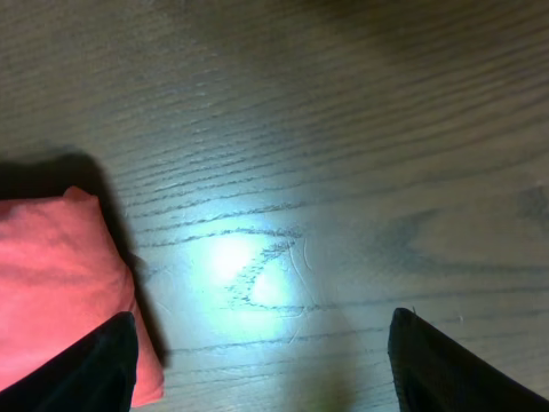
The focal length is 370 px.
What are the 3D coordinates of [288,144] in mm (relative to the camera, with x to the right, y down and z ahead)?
(7, -31, 192)

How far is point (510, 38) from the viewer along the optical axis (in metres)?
0.173

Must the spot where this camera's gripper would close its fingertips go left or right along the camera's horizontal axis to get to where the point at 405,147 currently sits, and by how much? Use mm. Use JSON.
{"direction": "right", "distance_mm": 70}

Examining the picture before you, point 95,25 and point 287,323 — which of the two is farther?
point 287,323

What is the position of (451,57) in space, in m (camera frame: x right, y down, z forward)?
(0.083, -0.070, 0.176)

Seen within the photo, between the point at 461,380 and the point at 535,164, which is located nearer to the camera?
the point at 461,380

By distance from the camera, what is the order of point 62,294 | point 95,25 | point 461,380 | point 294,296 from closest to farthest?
point 461,380
point 95,25
point 62,294
point 294,296

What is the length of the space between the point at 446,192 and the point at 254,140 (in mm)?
106

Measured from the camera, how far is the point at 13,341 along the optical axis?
201mm

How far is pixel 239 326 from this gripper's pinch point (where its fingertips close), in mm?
146

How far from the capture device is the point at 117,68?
0.585ft

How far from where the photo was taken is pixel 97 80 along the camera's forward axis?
0.592 feet

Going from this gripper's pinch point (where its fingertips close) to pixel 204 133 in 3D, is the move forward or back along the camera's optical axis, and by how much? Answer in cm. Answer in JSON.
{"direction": "forward", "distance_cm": 9.5}

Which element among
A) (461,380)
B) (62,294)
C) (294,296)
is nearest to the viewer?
(461,380)

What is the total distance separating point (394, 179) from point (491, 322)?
115 mm

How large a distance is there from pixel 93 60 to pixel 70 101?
0.081 feet

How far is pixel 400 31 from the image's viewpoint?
172 millimetres

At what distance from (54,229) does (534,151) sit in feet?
0.804

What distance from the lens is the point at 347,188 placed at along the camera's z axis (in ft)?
0.656

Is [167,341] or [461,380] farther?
[167,341]

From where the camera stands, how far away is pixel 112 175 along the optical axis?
198 mm

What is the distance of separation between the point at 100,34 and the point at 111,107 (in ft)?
0.111

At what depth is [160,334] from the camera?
237mm

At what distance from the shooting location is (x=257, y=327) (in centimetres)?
23.3

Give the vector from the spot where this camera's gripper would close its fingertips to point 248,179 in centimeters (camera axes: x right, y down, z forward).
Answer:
(-1.0, -4.9, 10.4)

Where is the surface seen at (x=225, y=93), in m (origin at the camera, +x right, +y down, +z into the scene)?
(-0.024, -0.056, 0.183)
